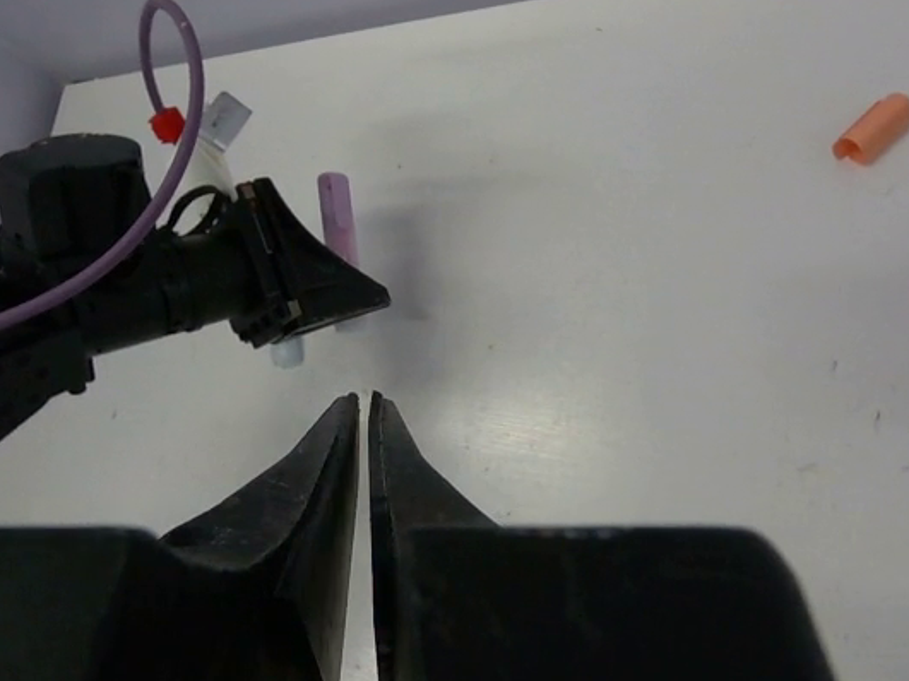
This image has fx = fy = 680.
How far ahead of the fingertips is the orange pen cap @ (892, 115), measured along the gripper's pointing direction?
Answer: 27.8 cm.
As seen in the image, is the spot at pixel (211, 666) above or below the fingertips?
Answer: Below.
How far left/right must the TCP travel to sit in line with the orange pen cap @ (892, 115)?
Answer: Right by 30.8 cm.
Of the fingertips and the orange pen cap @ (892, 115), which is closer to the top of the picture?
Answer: The orange pen cap @ (892, 115).
